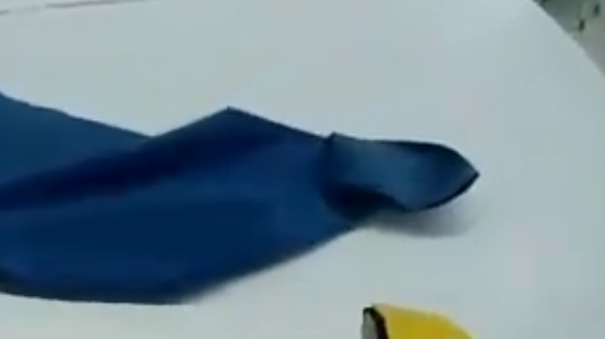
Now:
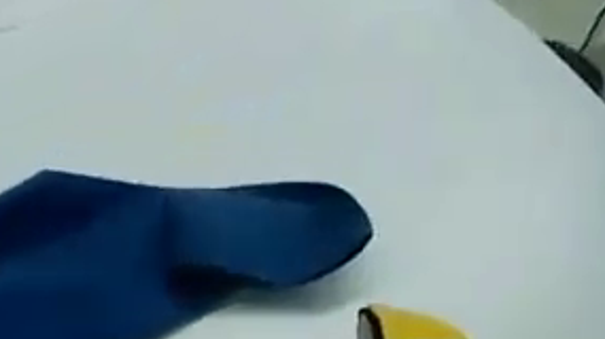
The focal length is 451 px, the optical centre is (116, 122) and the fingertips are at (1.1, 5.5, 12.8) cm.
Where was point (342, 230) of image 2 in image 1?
[455, 172]
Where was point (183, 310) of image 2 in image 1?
[338, 224]
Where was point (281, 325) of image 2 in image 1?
[407, 244]
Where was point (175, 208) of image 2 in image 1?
[334, 146]
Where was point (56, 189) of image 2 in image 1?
[230, 125]
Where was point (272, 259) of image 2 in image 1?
[407, 188]
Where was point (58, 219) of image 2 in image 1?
[229, 149]
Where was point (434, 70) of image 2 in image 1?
[515, 80]
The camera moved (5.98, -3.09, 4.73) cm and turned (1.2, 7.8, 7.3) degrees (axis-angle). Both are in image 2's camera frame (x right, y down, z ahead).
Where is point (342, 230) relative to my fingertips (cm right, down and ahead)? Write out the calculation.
In image 1: (455, 172)
Lens distortion: too large to triangulate
Estimated depth ~ 15.6 cm
Right of the camera ~ 8.8 cm
Down from the camera ~ 4.2 cm
From the fingertips = (right, down, depth) - fingertips = (8.8, 4.2, 15.6) - (1.1, 5.5, 12.8) = (7.7, -1.3, 2.8) cm
Between the fingers? no
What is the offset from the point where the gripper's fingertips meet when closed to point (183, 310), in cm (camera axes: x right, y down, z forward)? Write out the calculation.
In image 1: (338, 224)
Lens distortion: large, but it has little effect on this depth
Corrected for the turn = (338, 224) rotated by (-1.2, -7.8, -7.3) degrees = (278, 204)
Disparity in y = 204 - 310 = -106 px
Pixels from centre = 204 - 122 = 82 px
Depth = (focal length * move down - pixels from centre * move ahead) / disparity = (451 * (-3.09) - 82 * 4.73) / (-106) = (-1393.59 - 387.86) / (-106) = -1781.45 / (-106) = 16.8 cm
Right of the camera ~ 2.7 cm
Down from the camera ~ 7.6 cm
From the fingertips = (right, down, depth) - fingertips = (2.7, 7.6, 16.8) - (1.1, 5.5, 12.8) = (1.6, 2.1, 4.0) cm
Between the fingers? no
